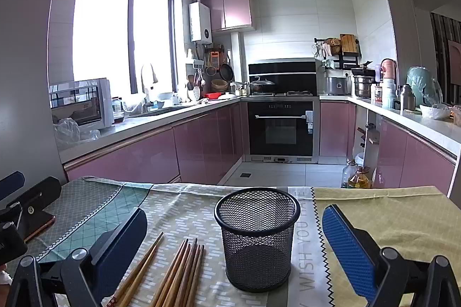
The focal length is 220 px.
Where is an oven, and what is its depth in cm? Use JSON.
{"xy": [281, 131], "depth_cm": 243.5}
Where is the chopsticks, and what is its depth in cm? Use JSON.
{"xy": [176, 289], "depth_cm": 21.0}
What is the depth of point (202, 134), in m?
1.642
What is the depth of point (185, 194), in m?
0.429
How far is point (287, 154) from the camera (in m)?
2.496
